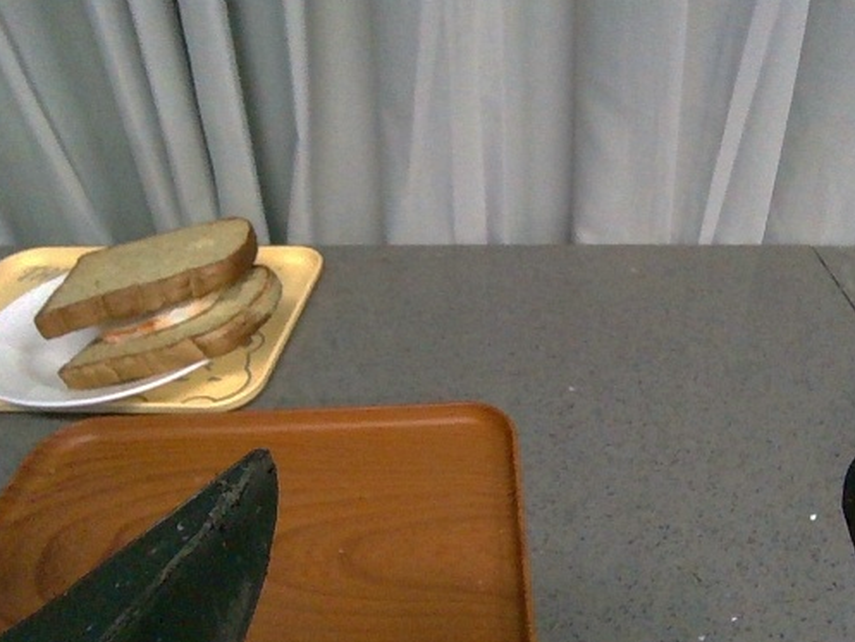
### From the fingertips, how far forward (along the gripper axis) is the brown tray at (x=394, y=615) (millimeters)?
Something like 147 millimeters.

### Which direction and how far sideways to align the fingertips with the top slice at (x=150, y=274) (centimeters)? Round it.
Probably 25 centimeters left.

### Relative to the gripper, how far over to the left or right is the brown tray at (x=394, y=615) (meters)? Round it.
Best guess: 0.06 meters left.

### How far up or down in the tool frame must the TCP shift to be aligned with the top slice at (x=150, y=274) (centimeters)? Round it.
Move the gripper 14 centimeters down.

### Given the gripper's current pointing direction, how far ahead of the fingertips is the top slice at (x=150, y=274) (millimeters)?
343 millimeters.

